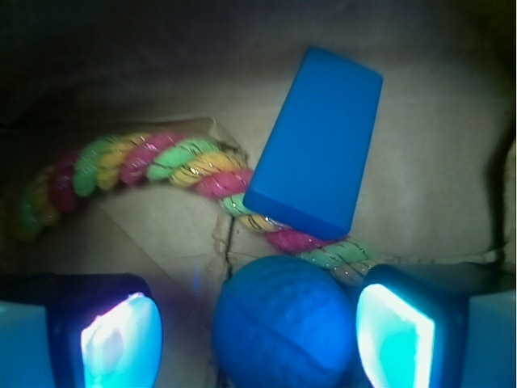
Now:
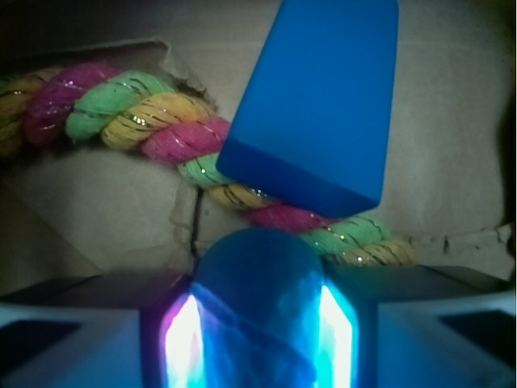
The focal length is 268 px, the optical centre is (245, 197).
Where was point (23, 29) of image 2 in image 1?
[112, 98]
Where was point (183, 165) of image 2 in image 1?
[221, 200]
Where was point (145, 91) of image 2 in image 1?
[198, 152]
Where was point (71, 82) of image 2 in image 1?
[152, 146]
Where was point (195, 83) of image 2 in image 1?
[232, 142]
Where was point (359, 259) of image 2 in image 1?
[346, 272]
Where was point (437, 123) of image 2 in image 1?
[425, 164]
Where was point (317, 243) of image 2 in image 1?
[313, 259]
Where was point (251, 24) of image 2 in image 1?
[273, 94]
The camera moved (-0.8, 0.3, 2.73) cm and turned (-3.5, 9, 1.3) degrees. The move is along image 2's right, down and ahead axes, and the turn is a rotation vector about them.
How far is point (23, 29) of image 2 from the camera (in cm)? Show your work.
Match in image 1: (112, 98)
Lens distortion: too large to triangulate
Estimated depth ≈ 6.8 cm
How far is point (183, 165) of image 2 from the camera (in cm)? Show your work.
Match in image 1: (221, 200)
Lens distortion: small
With the camera's turn undone = (221, 200) rotated by (3.5, -9, -1.3) degrees = (177, 184)
Shift in y = 184 - 165 = 19 px
Pixels from centre = 184 - 197 = -13 px
Depth = (focal length * move down - pixels from centre * move ahead) / shift = (268 * 0.3 - (-13) * 2.73) / 19 = (80.4 - (-35.49)) / 19 = 115.89 / 19 = 6.1 cm
